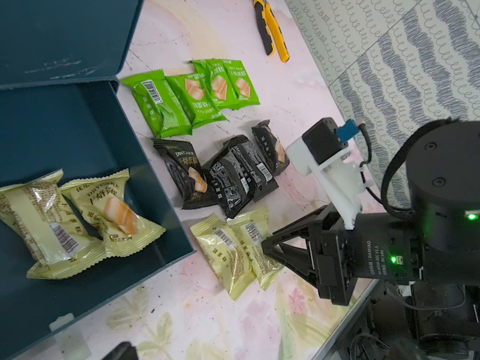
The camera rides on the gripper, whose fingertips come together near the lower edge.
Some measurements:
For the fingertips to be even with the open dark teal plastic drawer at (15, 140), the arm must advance 0.154 metres.
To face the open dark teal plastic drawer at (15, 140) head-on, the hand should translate 0.204 metres to the left and 0.036 metres up.
